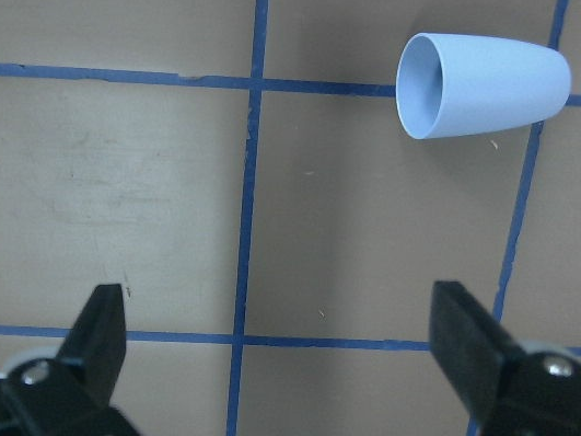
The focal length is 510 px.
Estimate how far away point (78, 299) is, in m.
0.470
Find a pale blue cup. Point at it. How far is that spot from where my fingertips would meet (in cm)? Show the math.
Where the fingertips would meet: pixel (276, 295), depth ≈ 15.9 cm
Pale blue cup: pixel (463, 84), depth ≈ 34.9 cm
Ahead = object depth - fingertip depth = 34.9 - 15.9 = 19.0 cm
Right of the fingertips ≈ 14.1 cm
Down from the fingertips ≈ -9.8 cm
Total distance = √(ahead² + right² + down²) = √(19.0² + 14.1² + (-9.8)²) = 25.6 cm
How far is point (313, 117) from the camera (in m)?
0.429
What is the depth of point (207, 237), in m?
0.456
